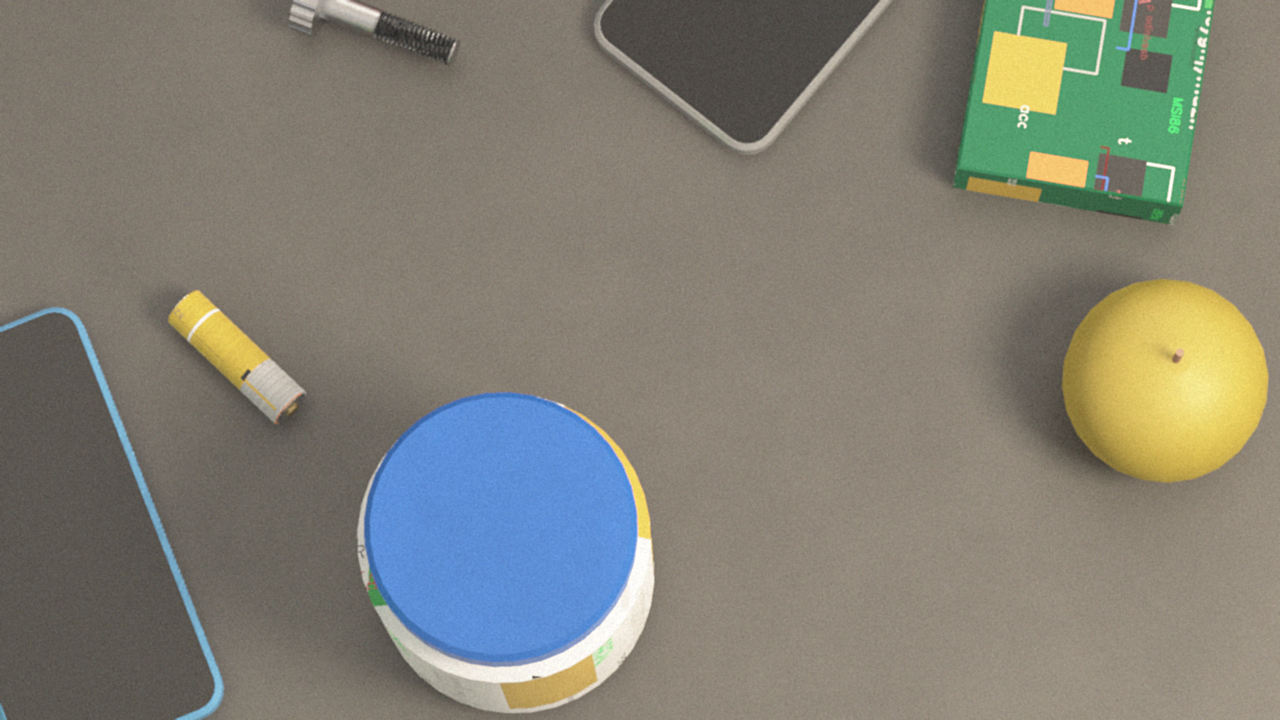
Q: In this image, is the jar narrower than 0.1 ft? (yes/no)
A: no
